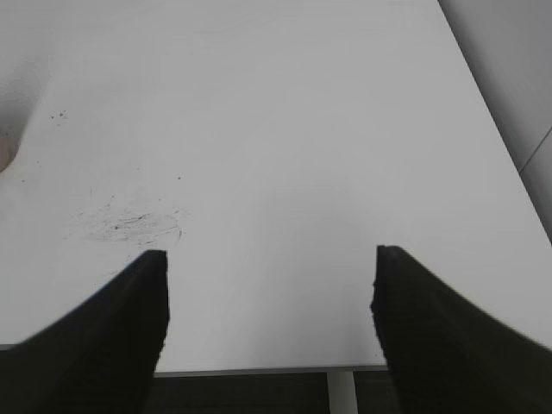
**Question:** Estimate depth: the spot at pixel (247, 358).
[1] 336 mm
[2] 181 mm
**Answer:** [1] 336 mm

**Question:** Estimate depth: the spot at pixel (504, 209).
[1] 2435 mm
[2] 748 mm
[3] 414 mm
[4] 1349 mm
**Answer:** [3] 414 mm

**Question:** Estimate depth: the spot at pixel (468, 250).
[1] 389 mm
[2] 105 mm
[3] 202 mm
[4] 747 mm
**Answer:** [1] 389 mm

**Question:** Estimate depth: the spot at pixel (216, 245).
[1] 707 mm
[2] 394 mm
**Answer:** [2] 394 mm

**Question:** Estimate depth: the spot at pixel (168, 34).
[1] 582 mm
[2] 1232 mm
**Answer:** [1] 582 mm

